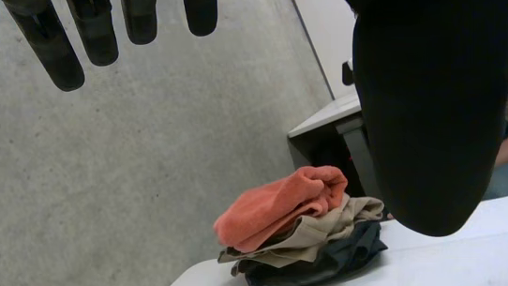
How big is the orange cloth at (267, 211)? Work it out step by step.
Actual size ~ 24.0 cm
Edge pixels: (218, 237), (342, 173)
Size in pixels = sqrt((342 - 218)**2 + (237 - 173)**2) = 140 px
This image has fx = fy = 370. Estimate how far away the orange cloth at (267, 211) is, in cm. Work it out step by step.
Distance = focal length * actual size / size in pixels = 370 * 24.0 / 140 = 63.4 cm
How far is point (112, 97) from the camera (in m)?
0.952
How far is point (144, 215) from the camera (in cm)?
92.3
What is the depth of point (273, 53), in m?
1.970
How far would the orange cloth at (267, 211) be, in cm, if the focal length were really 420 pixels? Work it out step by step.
Distance = focal length * actual size / size in pixels = 420 * 24.0 / 140 = 72.0 cm
